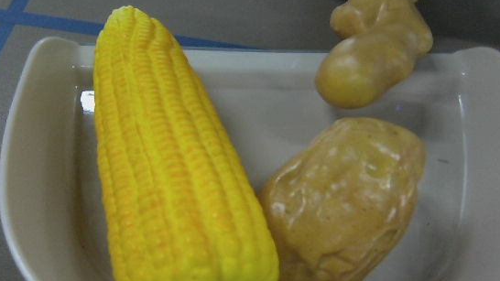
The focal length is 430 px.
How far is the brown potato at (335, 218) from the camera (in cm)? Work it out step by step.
Actual span ~ 5.2 cm
Endpoints: (278, 171), (383, 257)
Span in pixels = sqrt((383 - 278)**2 + (257 - 171)**2) = 136 px
Depth = focal length * actual span / span in pixels = 430 * 5.2 / 136 = 16.4 cm
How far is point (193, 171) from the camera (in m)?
0.145
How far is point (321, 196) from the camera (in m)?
0.160
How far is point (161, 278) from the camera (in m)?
0.126
